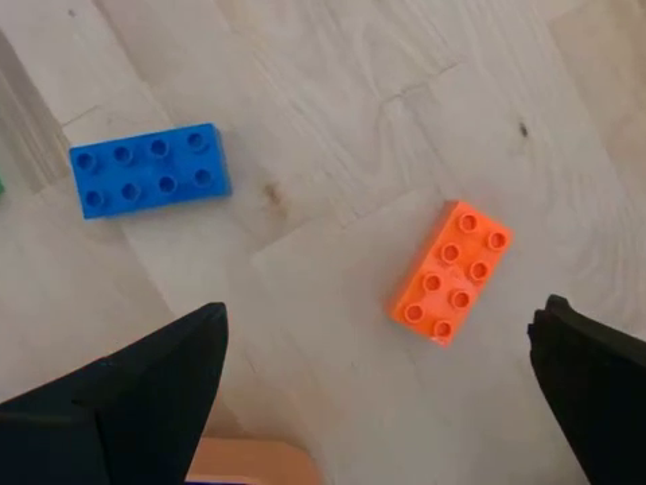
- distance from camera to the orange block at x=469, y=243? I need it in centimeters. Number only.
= 19.8
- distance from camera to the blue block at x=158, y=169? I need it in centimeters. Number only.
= 18.6
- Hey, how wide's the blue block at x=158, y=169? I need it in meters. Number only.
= 0.031
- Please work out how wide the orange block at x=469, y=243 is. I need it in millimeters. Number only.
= 32
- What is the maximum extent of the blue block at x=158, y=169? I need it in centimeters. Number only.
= 6.2
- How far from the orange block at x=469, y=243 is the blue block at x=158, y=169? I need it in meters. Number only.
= 0.141
